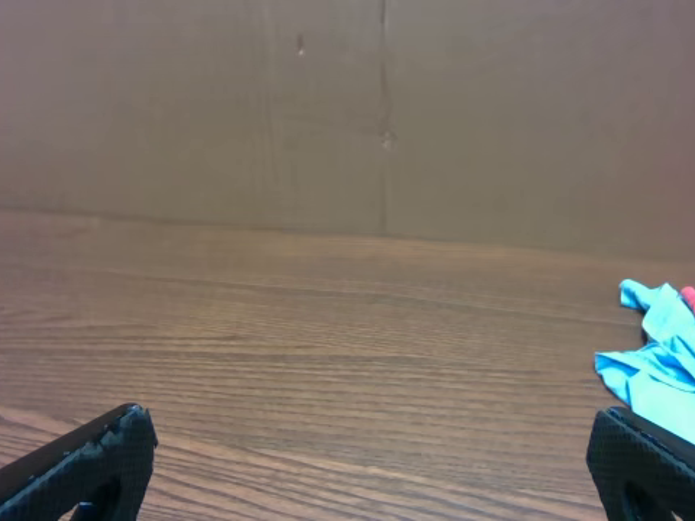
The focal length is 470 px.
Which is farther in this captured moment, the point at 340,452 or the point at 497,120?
the point at 497,120

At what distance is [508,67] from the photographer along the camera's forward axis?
513 mm

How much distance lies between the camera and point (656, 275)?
51.8cm

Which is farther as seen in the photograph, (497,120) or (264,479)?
(497,120)

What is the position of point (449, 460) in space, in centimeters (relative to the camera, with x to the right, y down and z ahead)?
(6.8, 13.2, 30.6)

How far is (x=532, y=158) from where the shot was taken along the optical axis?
0.55m

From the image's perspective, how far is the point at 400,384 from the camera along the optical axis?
14.81 inches

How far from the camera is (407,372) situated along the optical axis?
38.9 cm

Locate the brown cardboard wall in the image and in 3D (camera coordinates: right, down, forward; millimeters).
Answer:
(375, 100), at (35, -193, 564)

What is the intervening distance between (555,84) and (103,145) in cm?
60.9

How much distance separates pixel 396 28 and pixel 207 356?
1.325 ft

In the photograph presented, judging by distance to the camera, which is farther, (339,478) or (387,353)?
(387,353)

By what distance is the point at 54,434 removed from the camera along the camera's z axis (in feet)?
1.12

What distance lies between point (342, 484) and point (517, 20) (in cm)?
48.1

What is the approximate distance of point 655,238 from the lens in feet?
1.81

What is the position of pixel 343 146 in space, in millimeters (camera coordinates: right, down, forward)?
(-4, -145, 600)

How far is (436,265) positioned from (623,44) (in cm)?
30.9

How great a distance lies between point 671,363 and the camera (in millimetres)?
365
